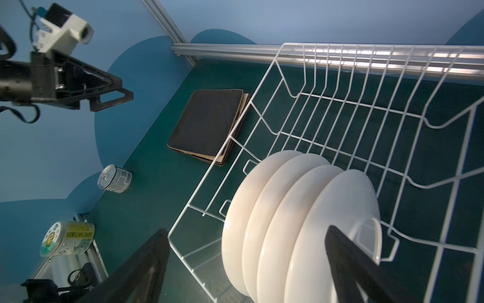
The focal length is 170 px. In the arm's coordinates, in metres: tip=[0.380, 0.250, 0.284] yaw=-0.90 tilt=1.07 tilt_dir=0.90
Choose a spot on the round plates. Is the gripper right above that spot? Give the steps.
Round plates: at (288, 209)
Spot straight below the gripper: (277, 241)
Gap right in the picture ≈ 0.014 m
Gap up in the picture ≈ 0.026 m
Picture right, in the arm's axes = (cos(yaw), sin(yaw)) = (cos(-0.90), sin(-0.90)) = (0.622, -0.783)
Picture up, in the arm's axes = (-sin(yaw), cos(yaw)) = (0.783, 0.622)
Move = gap right × picture right + gap up × picture up = 0.014 × (0.622, -0.783) + 0.026 × (0.783, 0.622) = (0.029, 0.005) m
Target = tip + move = (0.380, 0.250) + (0.029, 0.005) = (0.409, 0.255) m
Length of the move = √(0.029² + 0.005²) = 0.029 m
Lined up (within 0.02 m)? 0.029 ≥ 0.02, so no
